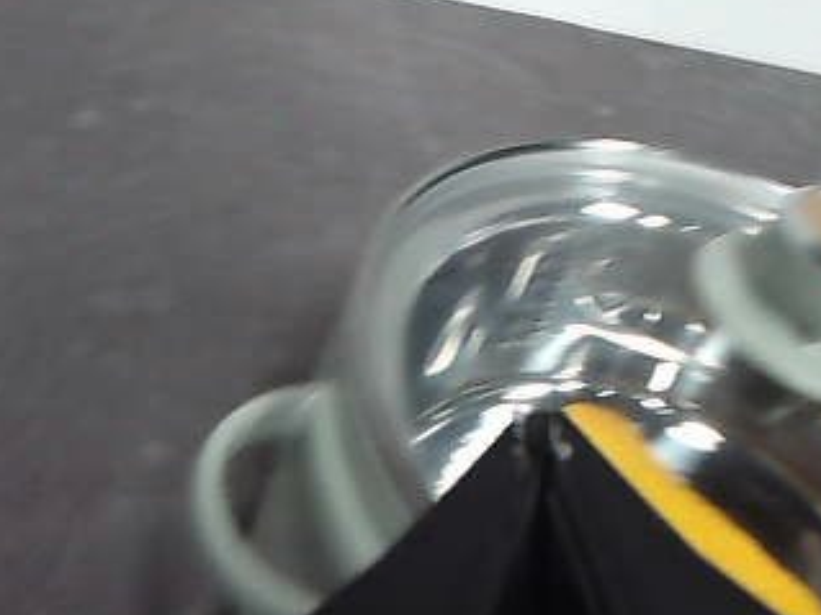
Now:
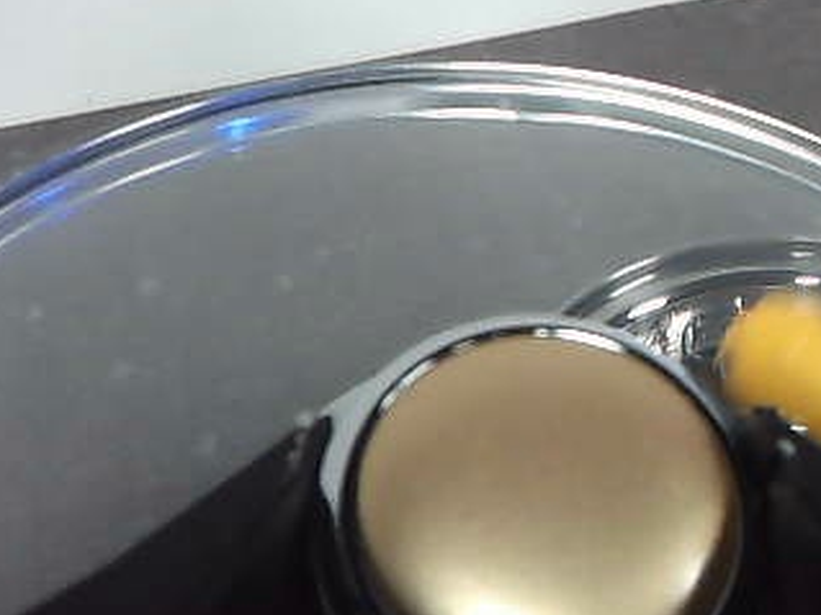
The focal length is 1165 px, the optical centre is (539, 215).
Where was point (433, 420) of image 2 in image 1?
moved
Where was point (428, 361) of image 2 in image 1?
moved
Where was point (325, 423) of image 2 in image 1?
moved
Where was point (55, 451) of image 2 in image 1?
out of view
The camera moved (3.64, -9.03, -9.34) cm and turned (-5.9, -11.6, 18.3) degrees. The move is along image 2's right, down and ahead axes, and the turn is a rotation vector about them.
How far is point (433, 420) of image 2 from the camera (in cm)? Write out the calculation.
Same point in image 1: it moved, so can't triangulate
Depth ≈ 11.0 cm
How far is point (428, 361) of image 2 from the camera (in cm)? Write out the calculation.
Same point in image 1: it moved, so can't triangulate
Depth ≈ 11.6 cm
